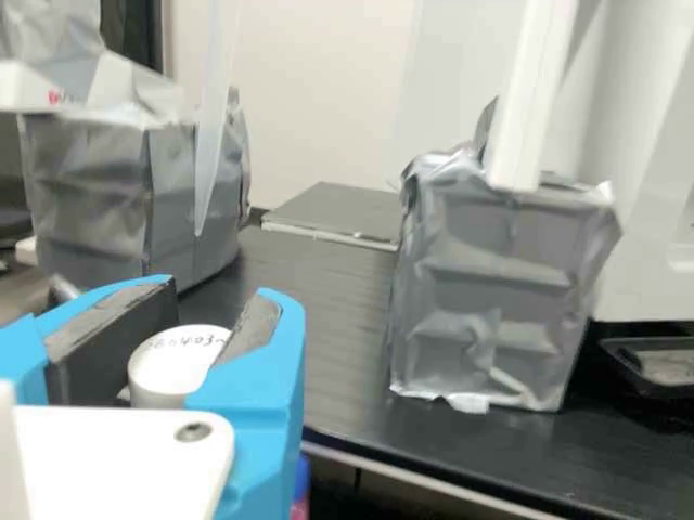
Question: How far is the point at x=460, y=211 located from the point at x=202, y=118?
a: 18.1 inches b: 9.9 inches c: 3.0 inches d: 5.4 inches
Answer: d

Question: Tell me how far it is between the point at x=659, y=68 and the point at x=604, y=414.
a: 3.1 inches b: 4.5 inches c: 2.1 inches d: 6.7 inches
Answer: d

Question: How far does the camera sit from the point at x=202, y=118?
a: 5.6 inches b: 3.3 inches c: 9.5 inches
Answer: c

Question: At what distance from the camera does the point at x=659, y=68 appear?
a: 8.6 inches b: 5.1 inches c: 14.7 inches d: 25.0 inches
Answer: a

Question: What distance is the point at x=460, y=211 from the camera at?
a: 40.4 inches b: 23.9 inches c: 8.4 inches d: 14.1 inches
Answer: c

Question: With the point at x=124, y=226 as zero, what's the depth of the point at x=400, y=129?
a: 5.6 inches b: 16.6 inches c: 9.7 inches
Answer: c

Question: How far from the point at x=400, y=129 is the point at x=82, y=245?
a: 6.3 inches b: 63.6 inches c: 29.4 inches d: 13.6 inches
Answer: d

